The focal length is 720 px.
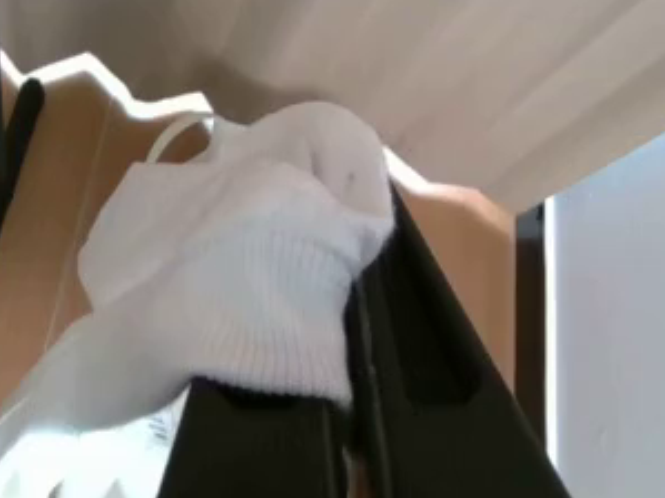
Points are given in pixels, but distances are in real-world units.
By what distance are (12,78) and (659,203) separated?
1092 mm

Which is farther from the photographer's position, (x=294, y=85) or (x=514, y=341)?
(x=514, y=341)

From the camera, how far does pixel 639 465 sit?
110.6 cm

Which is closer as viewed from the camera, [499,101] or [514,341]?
[499,101]

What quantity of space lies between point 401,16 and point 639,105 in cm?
40.1

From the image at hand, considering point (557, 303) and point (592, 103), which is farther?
point (557, 303)

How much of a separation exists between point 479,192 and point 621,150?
33.1cm

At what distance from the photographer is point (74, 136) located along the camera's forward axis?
122.9 cm

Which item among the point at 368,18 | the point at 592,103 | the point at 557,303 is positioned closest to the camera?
the point at 368,18

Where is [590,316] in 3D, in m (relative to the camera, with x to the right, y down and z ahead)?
(0.434, 0.113, 1.268)

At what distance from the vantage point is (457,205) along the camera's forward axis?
1.489m

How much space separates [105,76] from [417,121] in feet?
1.851

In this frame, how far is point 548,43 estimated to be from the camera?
1.021m

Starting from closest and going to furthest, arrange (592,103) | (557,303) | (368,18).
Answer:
(368,18), (592,103), (557,303)

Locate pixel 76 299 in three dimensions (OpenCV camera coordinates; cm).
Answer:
(-40.9, 8.1, 113.4)

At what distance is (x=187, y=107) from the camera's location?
4.326 ft

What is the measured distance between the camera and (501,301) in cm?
144.9

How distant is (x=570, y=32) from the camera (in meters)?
0.995

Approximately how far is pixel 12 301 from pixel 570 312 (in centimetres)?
94.7

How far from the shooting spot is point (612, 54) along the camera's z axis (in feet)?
3.382

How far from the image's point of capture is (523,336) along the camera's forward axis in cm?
141.5

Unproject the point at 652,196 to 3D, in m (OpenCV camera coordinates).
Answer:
(0.506, -0.084, 1.186)

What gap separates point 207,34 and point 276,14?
144mm
